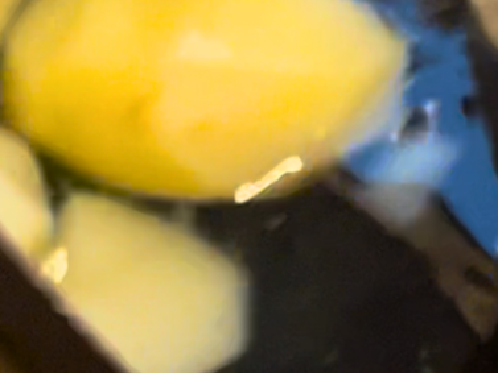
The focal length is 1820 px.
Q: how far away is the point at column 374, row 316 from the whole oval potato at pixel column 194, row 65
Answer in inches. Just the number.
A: 2.2
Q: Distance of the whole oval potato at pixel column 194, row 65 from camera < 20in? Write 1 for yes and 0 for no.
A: 1
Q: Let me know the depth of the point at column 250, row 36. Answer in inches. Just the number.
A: 12.8
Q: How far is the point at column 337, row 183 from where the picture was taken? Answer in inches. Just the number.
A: 13.6
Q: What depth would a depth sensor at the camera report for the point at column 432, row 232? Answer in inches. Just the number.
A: 13.8
